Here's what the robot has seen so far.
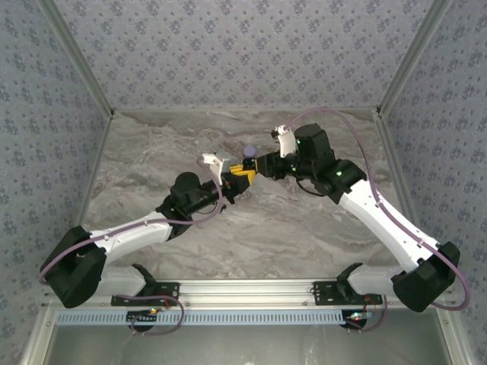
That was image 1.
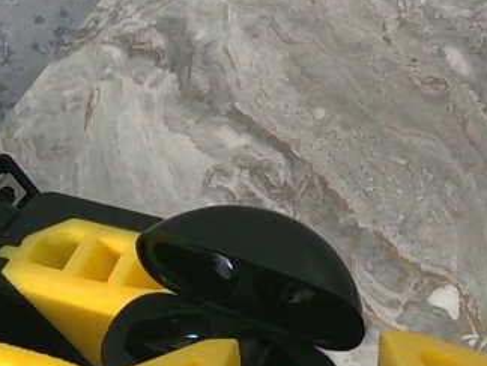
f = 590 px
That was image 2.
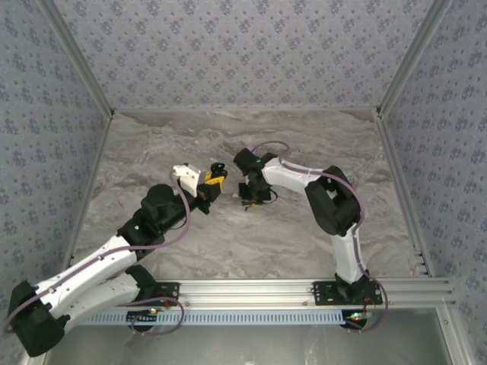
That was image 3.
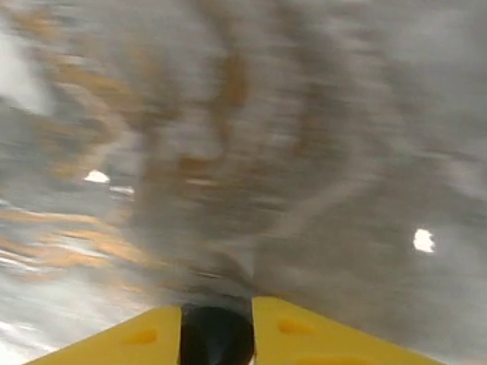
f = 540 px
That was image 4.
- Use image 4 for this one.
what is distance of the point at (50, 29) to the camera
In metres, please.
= 0.079
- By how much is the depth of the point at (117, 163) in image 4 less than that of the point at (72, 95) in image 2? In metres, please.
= 0.553
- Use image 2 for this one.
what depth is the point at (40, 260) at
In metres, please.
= 0.149
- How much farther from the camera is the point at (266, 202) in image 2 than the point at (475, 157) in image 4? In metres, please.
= 0.380
